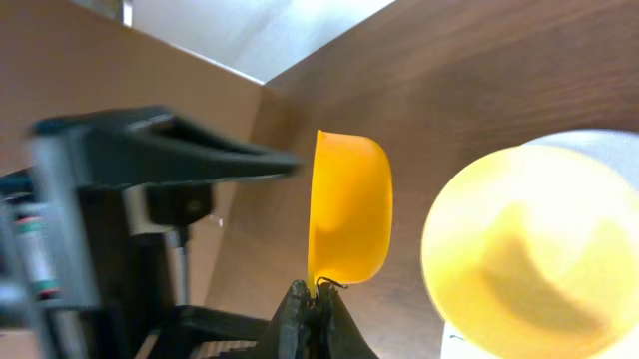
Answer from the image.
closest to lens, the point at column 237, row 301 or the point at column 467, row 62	the point at column 467, row 62
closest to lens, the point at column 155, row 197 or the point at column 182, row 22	the point at column 155, row 197
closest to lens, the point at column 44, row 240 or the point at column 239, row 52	the point at column 44, row 240
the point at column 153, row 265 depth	16.6 cm
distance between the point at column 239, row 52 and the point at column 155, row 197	67.6 cm
